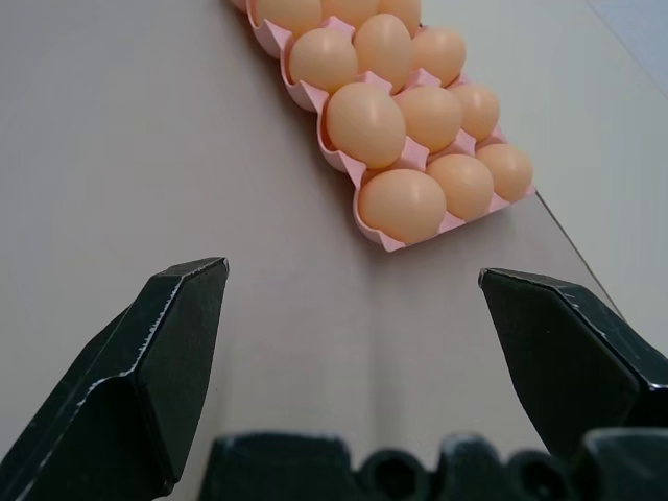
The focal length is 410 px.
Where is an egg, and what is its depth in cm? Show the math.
Position in the image: (402, 203)
Endpoints: (365, 185), (440, 221)
Size in the image = √((440 - 365)² + (221 - 185)²) = 83 px
Physical size ≈ 4.2 cm
Depth = focal length · physical size / size in the image = 410 · 4.2 / 83 = 20.7 cm
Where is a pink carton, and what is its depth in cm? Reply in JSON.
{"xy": [275, 39], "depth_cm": 22.8}
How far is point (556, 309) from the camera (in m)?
0.073
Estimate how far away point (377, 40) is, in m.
0.243
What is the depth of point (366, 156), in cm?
21.0
